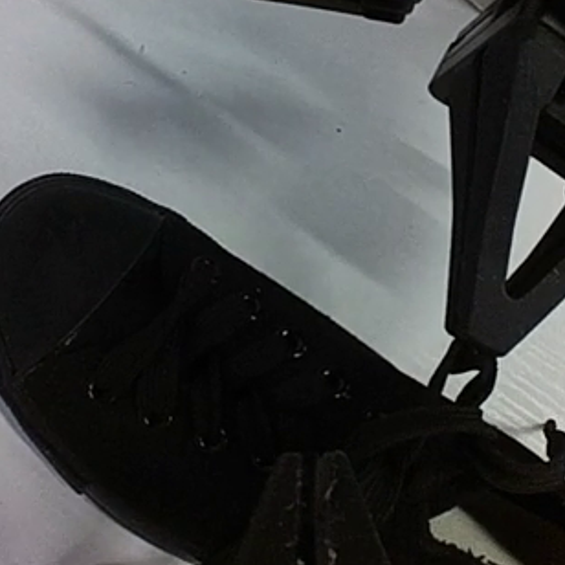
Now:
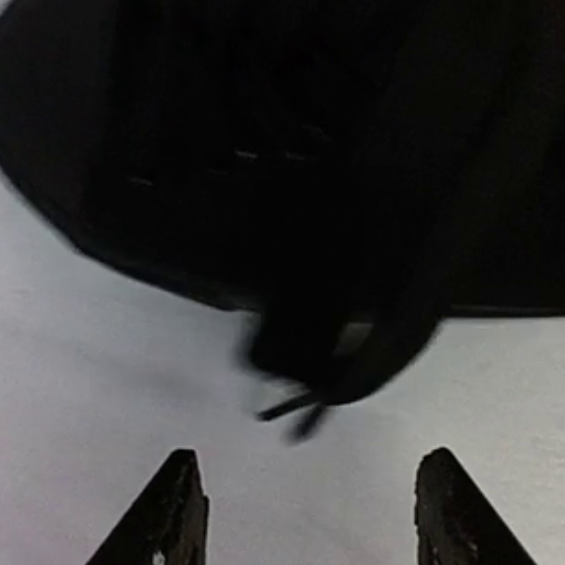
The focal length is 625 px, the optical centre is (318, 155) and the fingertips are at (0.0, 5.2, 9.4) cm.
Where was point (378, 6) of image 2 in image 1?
[313, 399]
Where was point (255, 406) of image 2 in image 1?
out of view
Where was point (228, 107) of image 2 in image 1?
[180, 389]
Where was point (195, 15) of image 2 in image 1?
[194, 319]
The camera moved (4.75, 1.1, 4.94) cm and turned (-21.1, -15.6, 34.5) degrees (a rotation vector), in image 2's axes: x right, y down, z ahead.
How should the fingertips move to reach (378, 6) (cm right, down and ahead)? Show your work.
Match in image 1: (313, 399)
Lens distortion: noticeable, but triangulation still works here
Without the rotation = (313, 399) rotated by (21.1, 15.6, -34.5) degrees = (547, 86)
Parallax in x = 547 - 378 = 169 px
Pixels from centre = 547 - 318 = 229 px
Depth = (focal length × move right - pixels from centre × move ahead) / parallax = (625 × 4.75 - 229 × 4.94) / 169 = (2968.75 - 1131.26) / 169 = 1837.49 / 169 = 10.9 cm
Right of the camera = (x - centre x) × depth / focal length = (378 - 318) × 10.9 / 625 = 1.0 cm
Down from the camera = (y - centre y) × depth / focal length = (6 - 155) × 10.9 / 625 = -2.6 cm
From the fingertips = (right, down, depth) - fingertips = (1.0, -2.6, 10.9) - (0.0, 5.2, 9.4) = (1.0, -7.8, 1.5) cm
Between the fingers? no
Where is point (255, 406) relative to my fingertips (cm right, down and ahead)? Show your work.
Match in image 1: out of view, so can't triangulate
Estimated depth ≈ 14.9 cm
Right of the camera ≈ -1.6 cm
Down from the camera ≈ 6.3 cm
From the fingertips = (right, down, depth) - fingertips = (-1.6, 6.3, 14.9) - (0.0, 5.2, 9.4) = (-1.6, 1.1, 5.5) cm
Between the fingers? no
